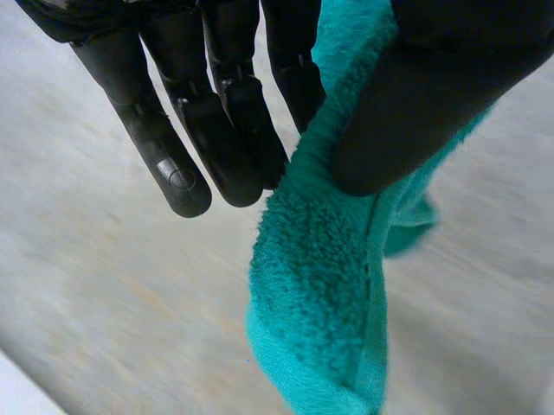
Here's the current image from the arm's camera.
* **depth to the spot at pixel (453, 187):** 57.4 cm
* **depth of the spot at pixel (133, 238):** 61.7 cm
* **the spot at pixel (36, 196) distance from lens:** 65.9 cm
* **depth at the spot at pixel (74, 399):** 56.0 cm
